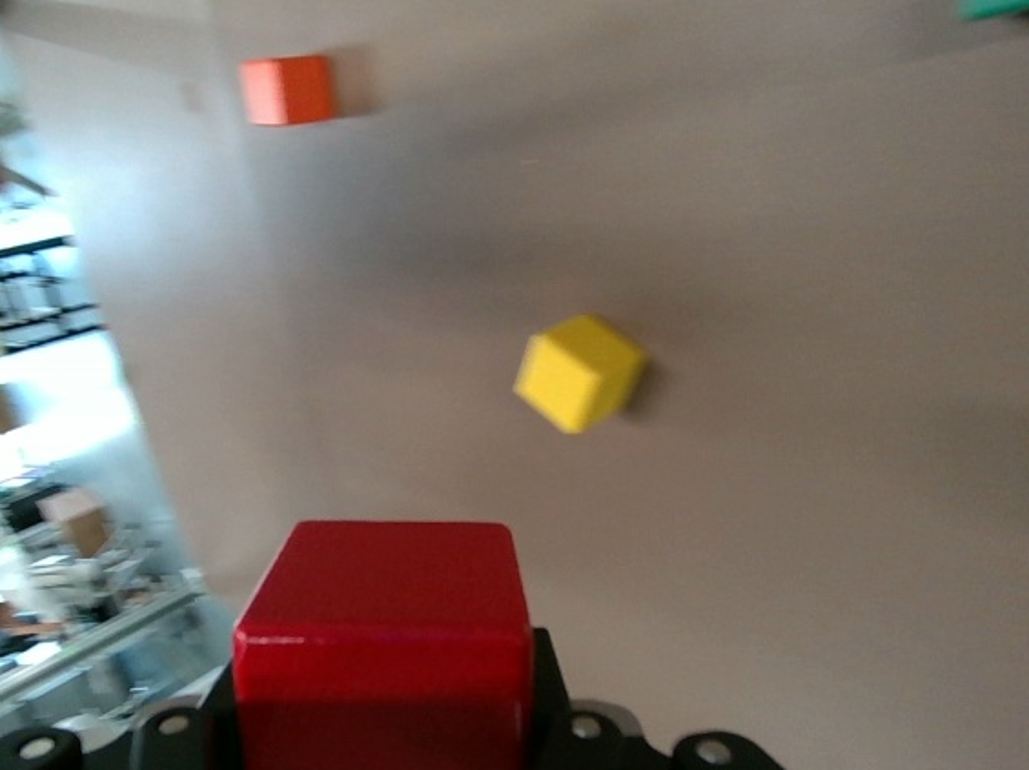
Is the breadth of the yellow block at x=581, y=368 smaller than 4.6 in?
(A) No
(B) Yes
B
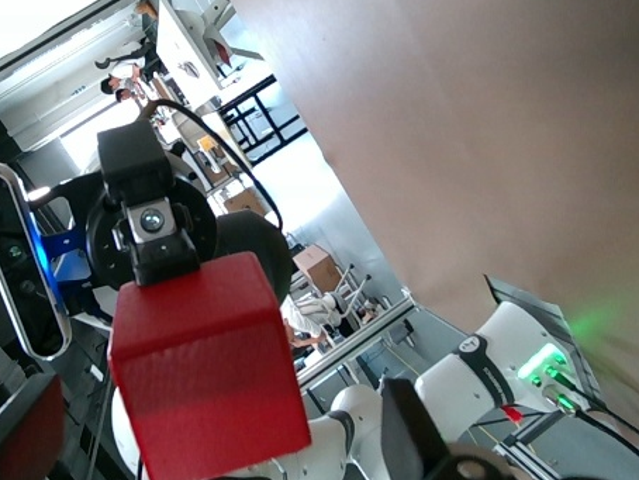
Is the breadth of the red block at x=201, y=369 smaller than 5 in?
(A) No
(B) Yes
B
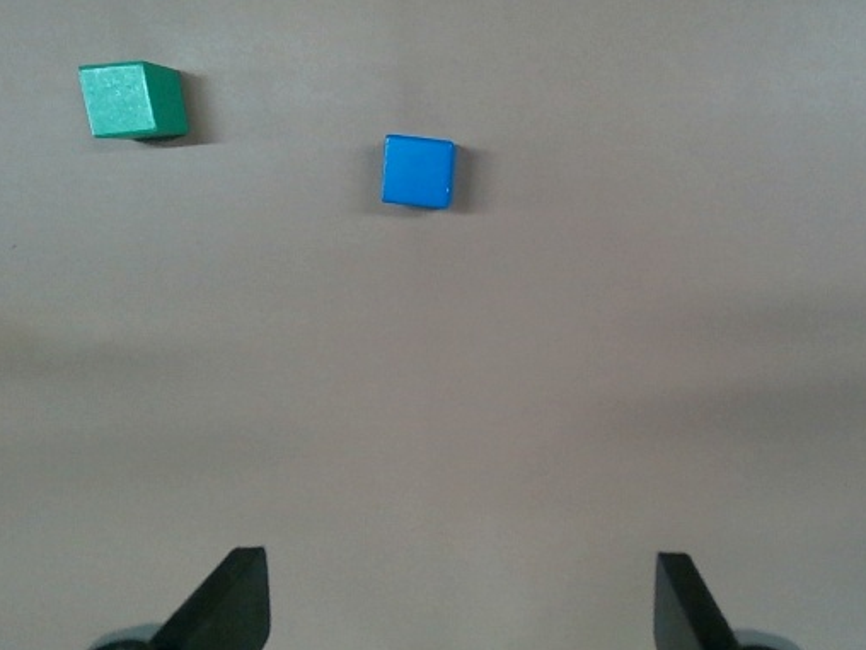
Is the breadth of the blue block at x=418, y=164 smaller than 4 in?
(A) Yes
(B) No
A
